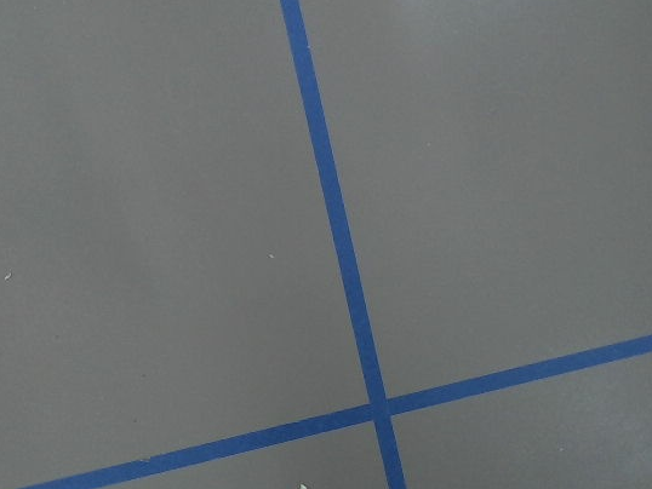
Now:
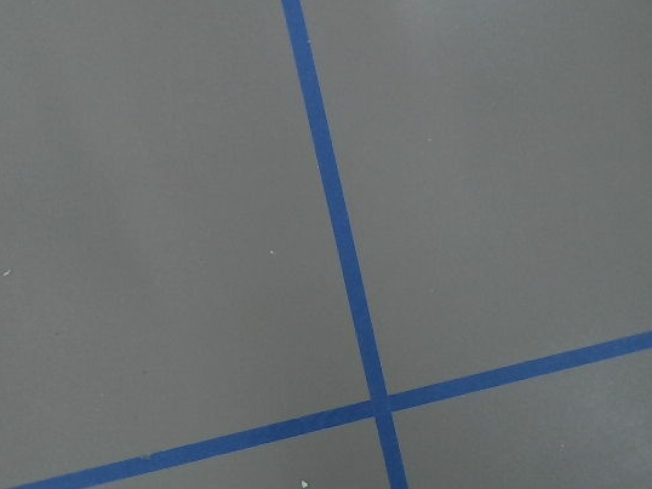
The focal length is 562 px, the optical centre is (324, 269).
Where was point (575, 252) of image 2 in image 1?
[573, 256]
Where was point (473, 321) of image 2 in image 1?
[472, 325]
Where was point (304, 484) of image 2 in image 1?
[303, 488]
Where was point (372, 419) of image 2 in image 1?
[371, 422]
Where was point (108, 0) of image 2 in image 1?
[109, 6]
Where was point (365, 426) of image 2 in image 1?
[364, 430]
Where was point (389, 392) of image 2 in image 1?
[388, 396]
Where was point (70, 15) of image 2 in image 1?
[72, 20]
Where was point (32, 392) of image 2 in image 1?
[32, 396]
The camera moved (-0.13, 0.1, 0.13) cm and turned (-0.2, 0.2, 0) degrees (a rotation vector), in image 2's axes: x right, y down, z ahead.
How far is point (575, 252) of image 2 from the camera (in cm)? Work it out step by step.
Same point in image 1: (573, 256)
Lens distortion: small
Corrected for the turn = (573, 256) rotated by (0.2, -0.2, 0) degrees = (571, 254)
Parallax in x = 571 - 575 = -4 px, too small to triangulate
Depth: about 33.1 cm
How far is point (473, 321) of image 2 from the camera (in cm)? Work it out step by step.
Same point in image 1: (472, 325)
Lens distortion: small
Corrected for the turn = (472, 325) rotated by (0.2, -0.2, 0) degrees = (470, 323)
Parallax in x = 470 - 473 = -3 px, too small to triangulate
Depth: about 32.9 cm
